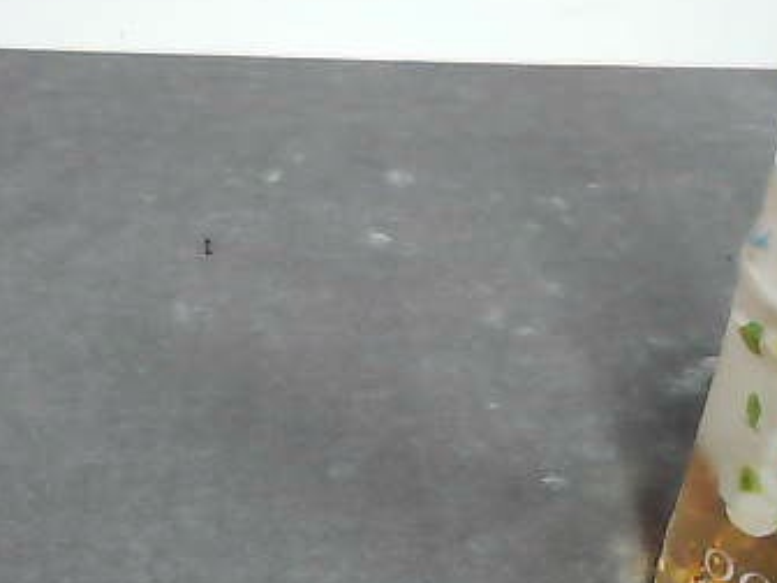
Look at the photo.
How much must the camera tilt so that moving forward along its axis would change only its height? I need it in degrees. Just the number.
61
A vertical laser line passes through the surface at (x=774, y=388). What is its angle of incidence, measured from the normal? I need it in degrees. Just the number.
89
